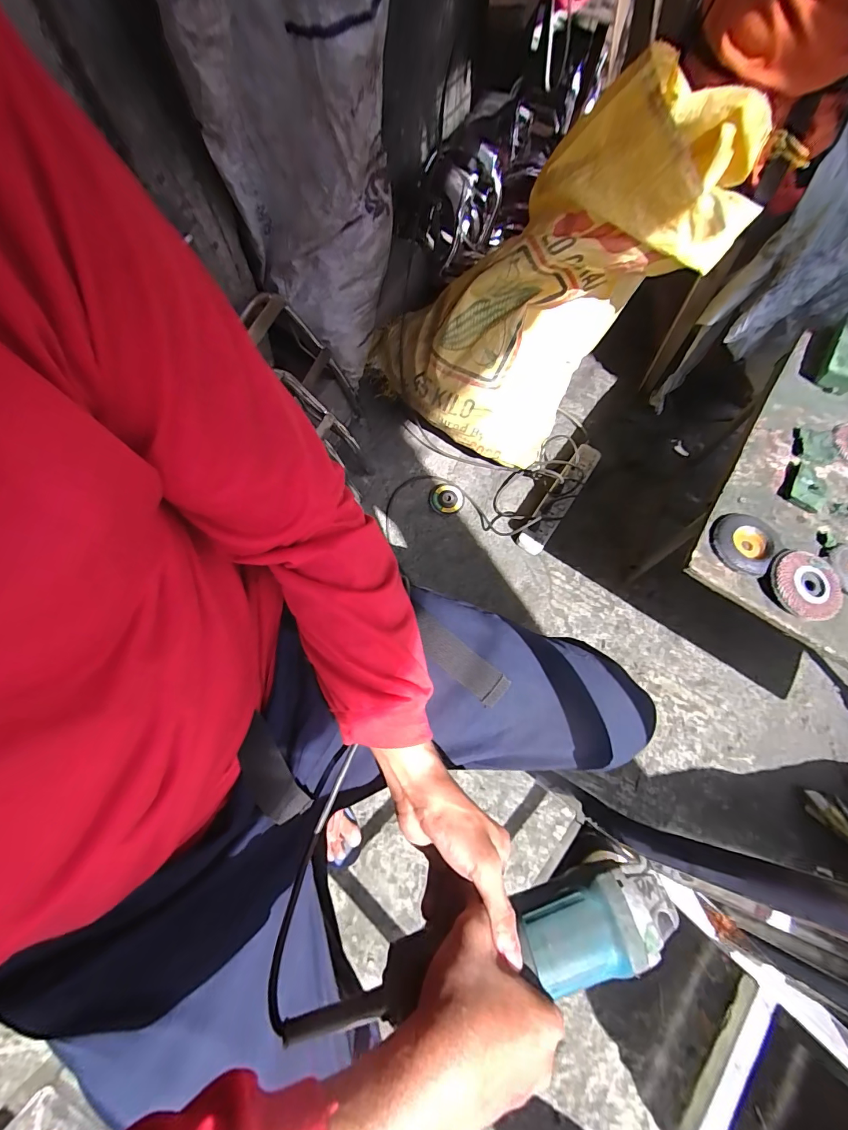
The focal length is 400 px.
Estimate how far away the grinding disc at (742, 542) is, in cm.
57.8
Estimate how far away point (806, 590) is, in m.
0.541
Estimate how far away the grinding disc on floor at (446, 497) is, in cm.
102.2
